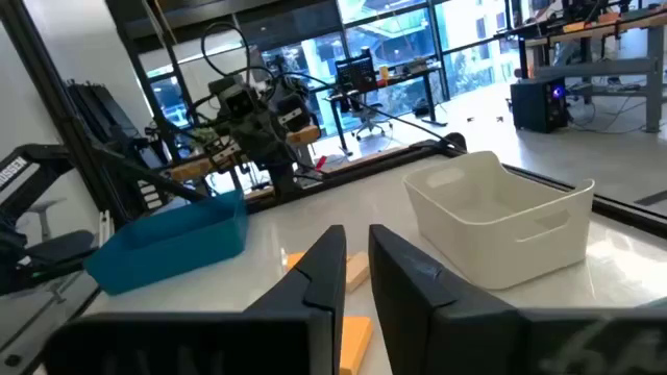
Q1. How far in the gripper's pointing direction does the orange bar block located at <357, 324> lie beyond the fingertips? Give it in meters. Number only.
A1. 0.165

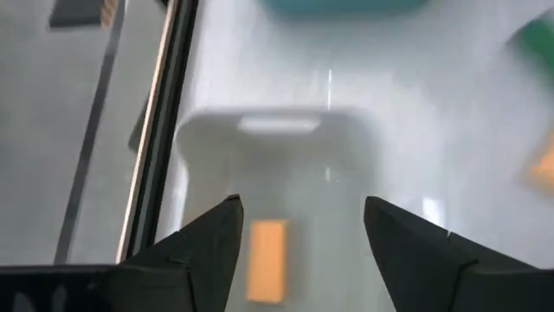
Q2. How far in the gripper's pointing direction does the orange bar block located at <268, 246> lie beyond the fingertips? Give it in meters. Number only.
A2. 0.095

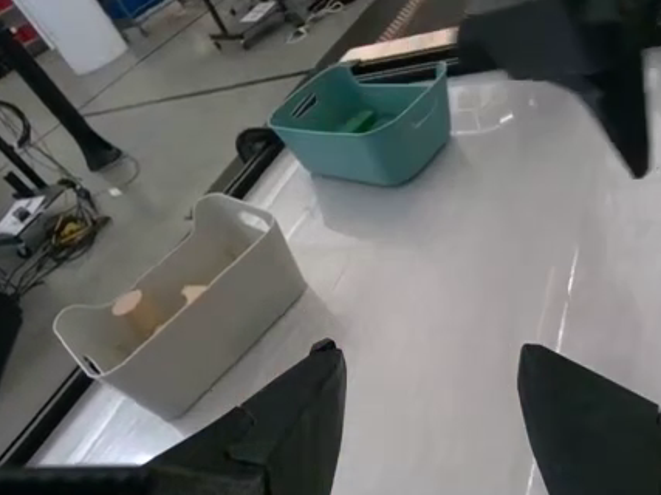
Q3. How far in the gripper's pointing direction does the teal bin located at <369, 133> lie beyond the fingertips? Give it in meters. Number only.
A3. 0.430

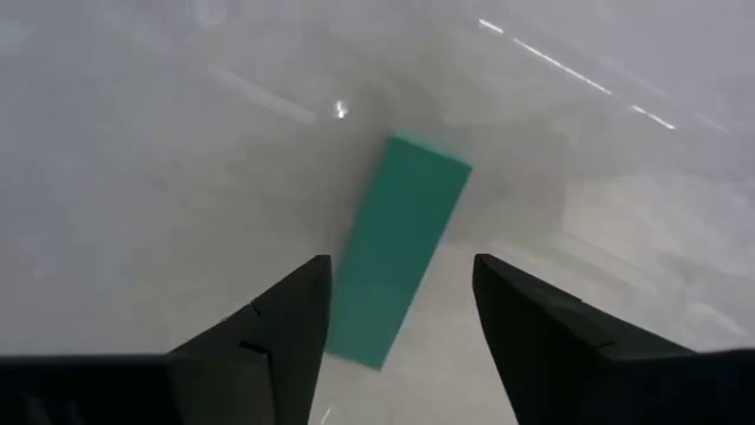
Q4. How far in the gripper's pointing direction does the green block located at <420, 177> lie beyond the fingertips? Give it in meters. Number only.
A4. 0.012

